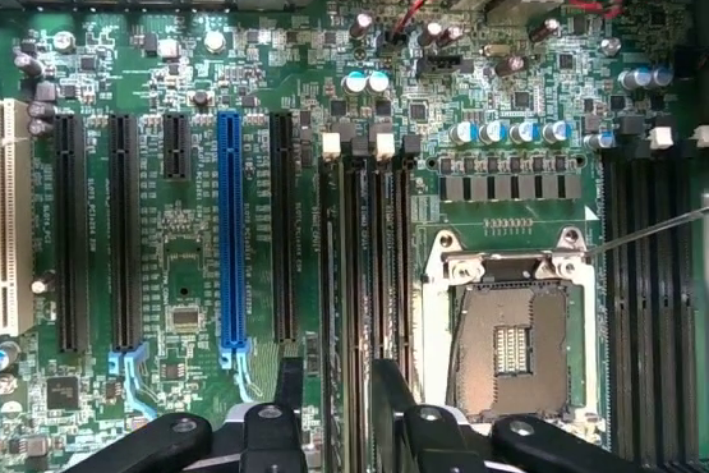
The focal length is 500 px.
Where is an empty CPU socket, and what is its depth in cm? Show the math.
Pixel: (511, 336)
Opposite edges: (456, 352), (565, 350)
Apparent size = sqrt((565 - 456)^2 + (352 - 350)^2) = 109 px
Actual size: about 4.8 cm
Depth = focal length * actual size / apparent size = 500 * 4.8 / 109 = 22.0 cm
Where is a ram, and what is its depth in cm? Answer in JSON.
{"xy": [331, 312], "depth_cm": 20.3}
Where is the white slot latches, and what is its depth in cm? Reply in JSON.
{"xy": [383, 143], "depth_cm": 18.9}
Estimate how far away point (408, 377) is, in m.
0.204
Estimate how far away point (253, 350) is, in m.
0.201
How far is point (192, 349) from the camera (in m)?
0.199
